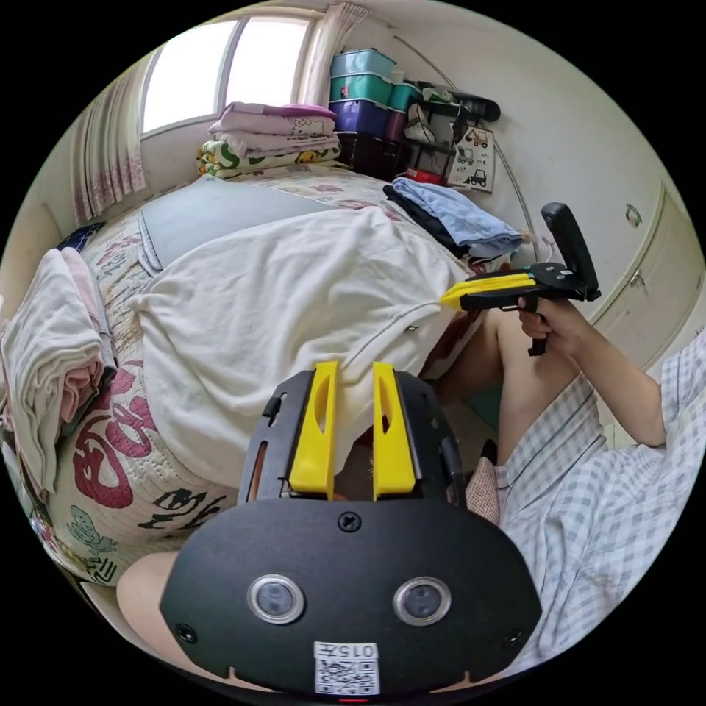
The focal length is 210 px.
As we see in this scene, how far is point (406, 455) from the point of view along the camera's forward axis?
0.232 feet

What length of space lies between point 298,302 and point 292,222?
0.254 metres

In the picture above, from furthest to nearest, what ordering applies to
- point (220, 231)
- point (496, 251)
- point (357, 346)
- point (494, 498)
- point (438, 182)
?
point (438, 182), point (496, 251), point (220, 231), point (494, 498), point (357, 346)

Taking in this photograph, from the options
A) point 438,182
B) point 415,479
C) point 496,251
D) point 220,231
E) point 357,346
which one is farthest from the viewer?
point 438,182

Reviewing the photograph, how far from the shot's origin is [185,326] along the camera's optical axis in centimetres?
19.7

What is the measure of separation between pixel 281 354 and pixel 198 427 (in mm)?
112

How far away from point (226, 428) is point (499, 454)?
0.478 m

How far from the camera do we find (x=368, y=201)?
699 mm

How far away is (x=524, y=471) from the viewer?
0.801 feet

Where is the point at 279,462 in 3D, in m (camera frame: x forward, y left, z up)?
(0.067, 0.027, -0.037)

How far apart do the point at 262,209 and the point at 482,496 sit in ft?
2.871

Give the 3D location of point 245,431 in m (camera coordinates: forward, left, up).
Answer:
(0.174, 0.103, -0.068)

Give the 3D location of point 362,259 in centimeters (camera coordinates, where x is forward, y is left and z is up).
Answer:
(29.9, -1.2, 15.6)

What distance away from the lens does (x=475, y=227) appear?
50.1 centimetres

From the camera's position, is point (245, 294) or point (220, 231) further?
point (220, 231)

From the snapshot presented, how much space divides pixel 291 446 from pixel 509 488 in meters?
0.405

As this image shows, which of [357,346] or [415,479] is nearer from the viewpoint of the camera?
[415,479]

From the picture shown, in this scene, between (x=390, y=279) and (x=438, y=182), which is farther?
(x=438, y=182)

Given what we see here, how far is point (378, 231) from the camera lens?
396mm

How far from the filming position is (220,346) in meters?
0.198

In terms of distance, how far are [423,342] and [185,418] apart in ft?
0.957

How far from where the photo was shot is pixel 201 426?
159 mm

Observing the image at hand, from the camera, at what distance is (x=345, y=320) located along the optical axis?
251 millimetres
